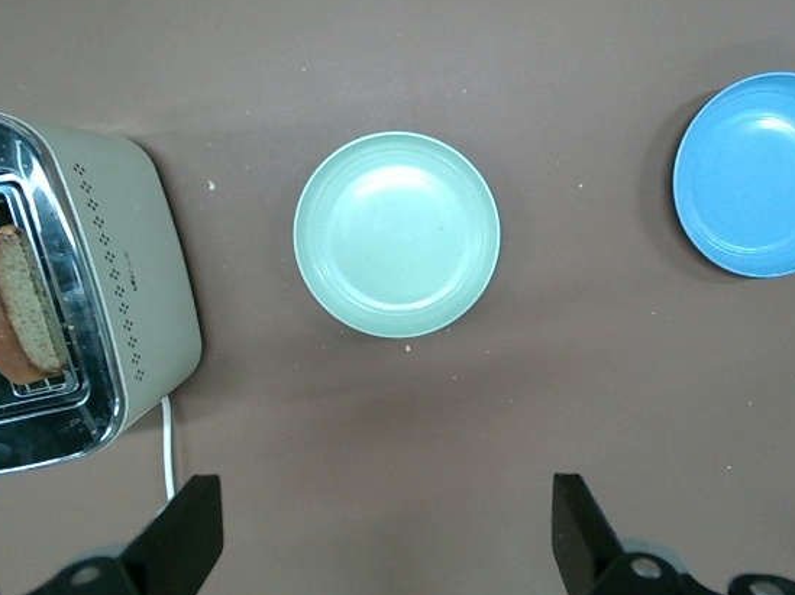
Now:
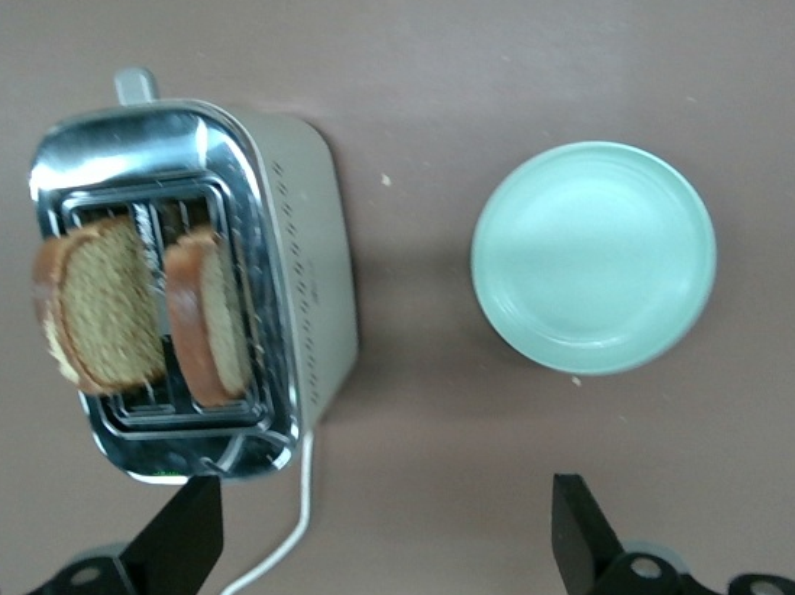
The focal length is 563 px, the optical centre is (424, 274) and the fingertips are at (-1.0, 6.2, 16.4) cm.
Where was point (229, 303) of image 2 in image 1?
[39, 290]
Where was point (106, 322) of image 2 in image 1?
out of view
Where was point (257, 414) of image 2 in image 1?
[78, 393]
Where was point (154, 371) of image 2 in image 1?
out of view
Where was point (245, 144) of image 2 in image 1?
[40, 146]
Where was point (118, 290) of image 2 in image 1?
out of view
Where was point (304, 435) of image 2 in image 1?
[139, 416]
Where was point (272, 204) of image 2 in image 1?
[72, 198]
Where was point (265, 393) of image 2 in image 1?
[82, 370]
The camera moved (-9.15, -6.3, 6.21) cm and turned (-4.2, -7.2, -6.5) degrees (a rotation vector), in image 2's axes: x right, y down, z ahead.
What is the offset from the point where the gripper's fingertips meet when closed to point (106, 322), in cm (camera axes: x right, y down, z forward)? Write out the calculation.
In image 1: out of view, so can't triangulate
Depth by eye ≈ 34.1 cm
Right of the camera = (x - centre x) · depth / focal length = (106 - 424) · 34.1 / 563 = -19.3 cm
Down from the camera = (y - centre y) · depth / focal length = (322 - 274) · 34.1 / 563 = 2.9 cm
Offset = (right, down, depth) - fingertips = (-19.3, 2.9, 34.1) - (-1.0, 6.2, 16.4) = (-18.3, -3.3, 17.7) cm
Between the fingers? no
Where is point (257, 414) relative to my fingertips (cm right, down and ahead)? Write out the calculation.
In image 1: (78, 393)
Lens distortion: small
Corrected for the turn = (78, 393) rotated by (4.2, 7.2, 6.5) degrees = (164, 311)
Shift in y = 311 - 414 = -103 px
Pixels from centre = 311 - 274 = 37 px
Depth = (focal length · move down - pixels from centre · move ahead) / shift = (563 · (-6.3) - 37 · 6.21) / (-103) = (-3546.9 - 229.77) / (-103) = -3776.67 / (-103) = 36.7 cm
Right of the camera = (x - centre x) · depth / focal length = (257 - 424) · 36.7 / 563 = -10.9 cm
Down from the camera = (y - centre y) · depth / focal length = (414 - 274) · 36.7 / 563 = 9.1 cm
Offset = (right, down, depth) - fingertips = (-10.9, 9.1, 36.7) - (-1.0, 6.2, 16.4) = (-9.9, 2.9, 20.3) cm
Between the fingers? no
